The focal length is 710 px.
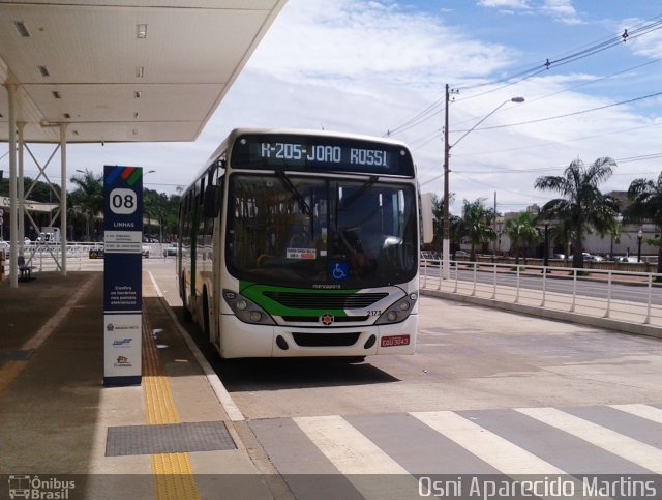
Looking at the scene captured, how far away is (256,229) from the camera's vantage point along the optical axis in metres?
9.41

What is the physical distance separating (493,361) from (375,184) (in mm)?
3893

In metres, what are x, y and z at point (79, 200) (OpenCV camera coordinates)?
(-26.79, -5.28, 75.94)

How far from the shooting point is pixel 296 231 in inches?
371

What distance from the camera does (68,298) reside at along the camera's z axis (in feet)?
64.6

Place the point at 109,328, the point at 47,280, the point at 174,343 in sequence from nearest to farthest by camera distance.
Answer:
the point at 109,328 < the point at 174,343 < the point at 47,280

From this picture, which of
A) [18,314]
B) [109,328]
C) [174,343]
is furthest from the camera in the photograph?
[18,314]

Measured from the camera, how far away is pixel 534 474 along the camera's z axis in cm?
582

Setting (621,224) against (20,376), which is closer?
(20,376)

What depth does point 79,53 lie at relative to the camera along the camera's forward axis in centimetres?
1695

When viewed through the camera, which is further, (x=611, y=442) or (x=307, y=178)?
(x=307, y=178)

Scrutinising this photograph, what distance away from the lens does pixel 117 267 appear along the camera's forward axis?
8320 mm

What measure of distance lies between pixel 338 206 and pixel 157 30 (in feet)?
25.2

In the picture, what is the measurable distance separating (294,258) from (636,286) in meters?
32.0

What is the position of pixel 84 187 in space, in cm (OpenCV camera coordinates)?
(-2557, -643, 7400)

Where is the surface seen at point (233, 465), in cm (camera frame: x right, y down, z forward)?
(-80, 176, 583)

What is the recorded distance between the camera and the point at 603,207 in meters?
46.2

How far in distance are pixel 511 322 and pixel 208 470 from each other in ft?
42.9

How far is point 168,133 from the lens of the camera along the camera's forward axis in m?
29.4

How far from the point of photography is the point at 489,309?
2111cm

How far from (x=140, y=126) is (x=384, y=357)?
19.0 m

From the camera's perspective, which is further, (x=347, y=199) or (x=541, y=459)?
(x=347, y=199)

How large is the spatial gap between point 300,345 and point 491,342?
601 cm
